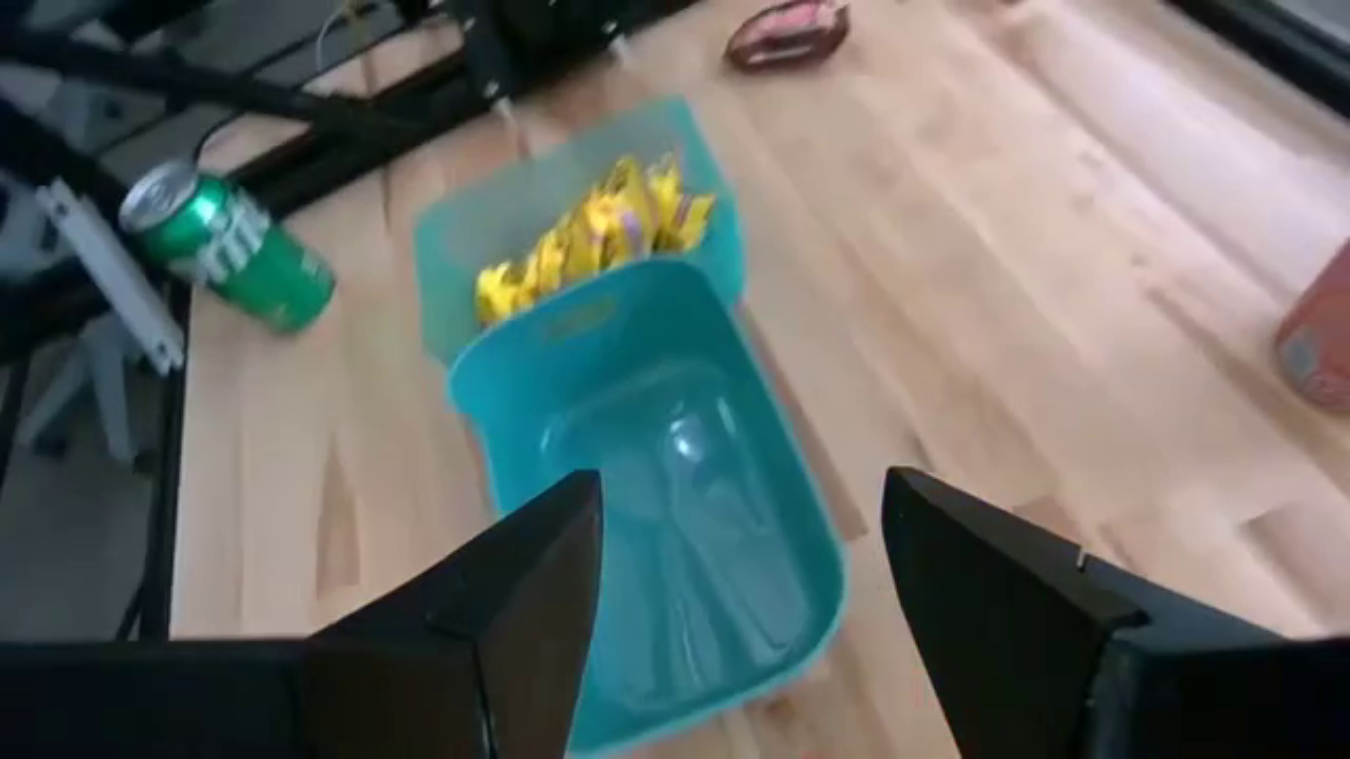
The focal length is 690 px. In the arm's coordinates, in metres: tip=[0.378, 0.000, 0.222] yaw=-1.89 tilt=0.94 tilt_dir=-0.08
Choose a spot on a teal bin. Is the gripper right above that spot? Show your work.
Teal bin: pixel (657, 507)
Where the gripper would land: (872, 684)
Offset right in the picture ≈ -0.099 m
Offset up in the picture ≈ 0.089 m
Picture right, in the arm's axes = (cos(yaw), sin(yaw)) = (cos(-1.89), sin(-1.89)) = (-0.314, -0.949)
Picture up, in the arm's axes = (-sin(yaw), cos(yaw)) = (0.949, -0.314)
Move = offset right × picture right + offset up × picture up = -0.099 × (-0.314, -0.949) + 0.089 × (0.949, -0.314) = (0.116, 0.066) m
Target = tip + move = (0.378, 0.000) + (0.116, 0.066) = (0.494, 0.066) m
Length of the move = √(0.116² + 0.066²) = 0.133 m
Lined up (within 0.02 m)? 0.133 ≥ 0.02, so no
